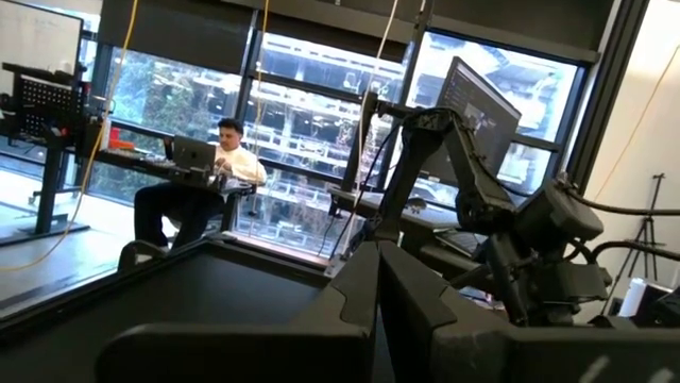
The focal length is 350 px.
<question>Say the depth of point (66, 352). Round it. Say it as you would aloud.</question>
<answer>Thirty-seven centimetres</answer>
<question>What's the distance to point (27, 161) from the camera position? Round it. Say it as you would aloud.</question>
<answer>Two hundred seventy-four centimetres</answer>
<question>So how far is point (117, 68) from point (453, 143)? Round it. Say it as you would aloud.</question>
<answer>Three hundred twenty-seven centimetres</answer>
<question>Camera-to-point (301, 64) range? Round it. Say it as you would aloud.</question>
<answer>Two hundred ninety-five centimetres</answer>
